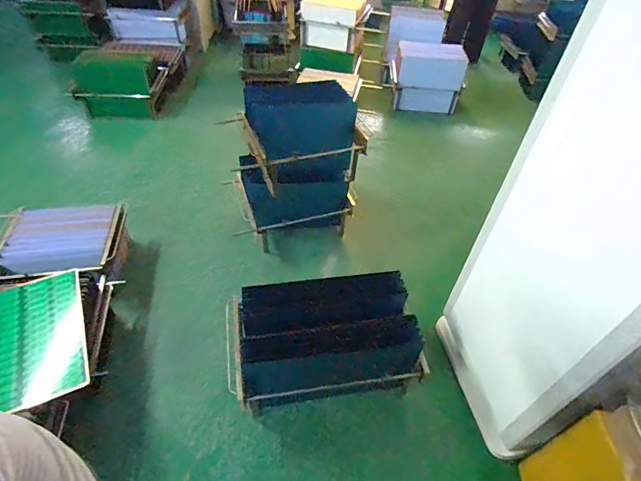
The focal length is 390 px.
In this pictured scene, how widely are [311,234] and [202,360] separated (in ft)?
2.807

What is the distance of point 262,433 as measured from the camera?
1.373 m

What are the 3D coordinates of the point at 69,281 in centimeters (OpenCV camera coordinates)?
(-91.1, 14.7, 141.1)

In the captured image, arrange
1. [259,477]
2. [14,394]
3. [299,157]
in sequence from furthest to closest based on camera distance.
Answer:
1. [299,157]
2. [259,477]
3. [14,394]

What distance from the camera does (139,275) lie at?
1.823 metres

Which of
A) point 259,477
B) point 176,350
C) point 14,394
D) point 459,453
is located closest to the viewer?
point 14,394

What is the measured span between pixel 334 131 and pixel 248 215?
64.5cm

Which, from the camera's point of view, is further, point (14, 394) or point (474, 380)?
point (474, 380)

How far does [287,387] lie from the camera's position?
1.441 metres

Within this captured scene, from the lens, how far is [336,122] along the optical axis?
5.940 ft

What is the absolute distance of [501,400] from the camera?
135.9 cm

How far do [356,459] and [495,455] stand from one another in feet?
1.679

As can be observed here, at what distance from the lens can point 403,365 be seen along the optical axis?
1.428 meters

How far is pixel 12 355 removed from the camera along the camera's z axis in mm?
1186

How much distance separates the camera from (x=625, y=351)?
86.8 cm

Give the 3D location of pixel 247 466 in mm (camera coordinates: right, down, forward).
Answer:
(-246, 759, 1307)

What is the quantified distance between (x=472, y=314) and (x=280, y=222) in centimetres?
104.2

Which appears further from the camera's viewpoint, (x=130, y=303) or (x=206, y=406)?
(x=130, y=303)

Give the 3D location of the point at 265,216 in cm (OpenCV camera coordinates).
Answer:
(-28.4, -12.2, 202.2)

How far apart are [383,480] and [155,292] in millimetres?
1222

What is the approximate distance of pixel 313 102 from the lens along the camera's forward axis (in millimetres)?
1805

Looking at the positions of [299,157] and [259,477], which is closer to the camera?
[259,477]

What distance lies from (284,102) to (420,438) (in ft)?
5.021
